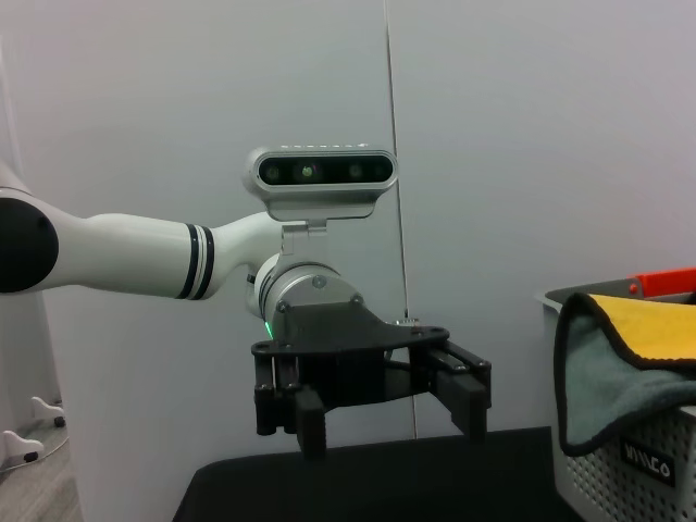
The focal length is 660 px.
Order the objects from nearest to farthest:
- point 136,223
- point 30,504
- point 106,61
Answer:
point 136,223 → point 106,61 → point 30,504

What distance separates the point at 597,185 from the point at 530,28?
7.49 inches

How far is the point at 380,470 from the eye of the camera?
72.6 centimetres

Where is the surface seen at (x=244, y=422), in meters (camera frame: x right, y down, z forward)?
(-0.132, 0.189, 0.781)

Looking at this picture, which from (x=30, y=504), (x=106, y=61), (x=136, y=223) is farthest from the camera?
(x=30, y=504)

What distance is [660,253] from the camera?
77.6 centimetres

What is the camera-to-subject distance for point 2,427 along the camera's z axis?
312.7 centimetres

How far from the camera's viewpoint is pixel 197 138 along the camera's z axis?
2.361 feet

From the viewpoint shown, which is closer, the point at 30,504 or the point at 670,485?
the point at 670,485

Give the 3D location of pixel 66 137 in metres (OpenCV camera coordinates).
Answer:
(-0.309, -0.134, 0.712)

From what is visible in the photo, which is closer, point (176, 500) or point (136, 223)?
point (136, 223)

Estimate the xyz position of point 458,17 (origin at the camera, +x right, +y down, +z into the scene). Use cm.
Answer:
(11.0, -26.3, 71.3)

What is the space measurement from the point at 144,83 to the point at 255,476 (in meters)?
0.442

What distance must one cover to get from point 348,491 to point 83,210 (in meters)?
0.416

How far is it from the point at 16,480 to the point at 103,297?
8.306ft

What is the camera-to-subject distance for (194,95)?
2.333 ft

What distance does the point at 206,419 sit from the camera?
2.553 feet

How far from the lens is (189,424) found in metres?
0.778

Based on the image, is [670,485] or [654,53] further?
[654,53]

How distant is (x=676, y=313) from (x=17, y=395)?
346.7 cm

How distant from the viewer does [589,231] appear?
30.13 inches

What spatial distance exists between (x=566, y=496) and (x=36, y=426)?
3391mm

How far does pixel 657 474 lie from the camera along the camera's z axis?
471 mm
